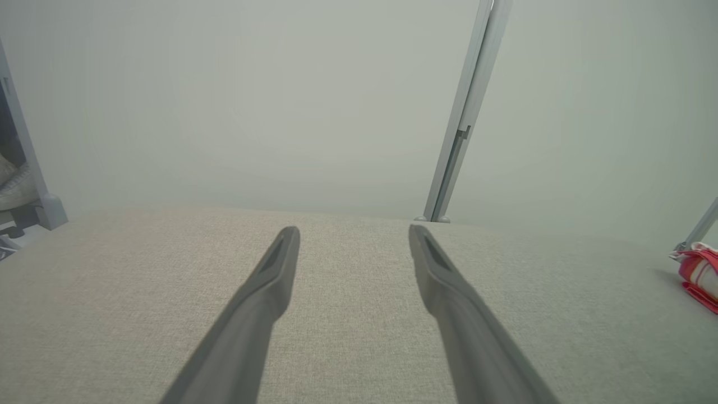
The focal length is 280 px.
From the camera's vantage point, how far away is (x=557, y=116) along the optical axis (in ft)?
2.278

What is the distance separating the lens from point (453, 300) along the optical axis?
71mm

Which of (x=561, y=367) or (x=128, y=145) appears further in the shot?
(x=128, y=145)

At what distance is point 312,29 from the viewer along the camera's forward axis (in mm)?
551

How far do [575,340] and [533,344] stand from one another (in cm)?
4.9

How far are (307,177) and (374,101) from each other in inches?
9.55

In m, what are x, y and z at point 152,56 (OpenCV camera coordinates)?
(-0.414, -0.313, 0.534)

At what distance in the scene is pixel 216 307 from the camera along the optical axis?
241mm

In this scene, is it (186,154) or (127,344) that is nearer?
(127,344)

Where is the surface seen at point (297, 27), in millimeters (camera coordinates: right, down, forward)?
(-125, -372, 546)

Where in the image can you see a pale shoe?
(13, 188)

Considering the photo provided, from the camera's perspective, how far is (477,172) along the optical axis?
74.9cm

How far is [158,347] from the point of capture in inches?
7.98

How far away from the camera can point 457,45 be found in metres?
0.597

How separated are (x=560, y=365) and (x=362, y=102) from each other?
577mm

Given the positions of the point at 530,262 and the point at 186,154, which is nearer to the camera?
the point at 530,262

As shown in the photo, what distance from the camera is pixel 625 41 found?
62.3 centimetres

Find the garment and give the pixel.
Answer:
(698, 272)

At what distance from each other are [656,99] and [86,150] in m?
1.423
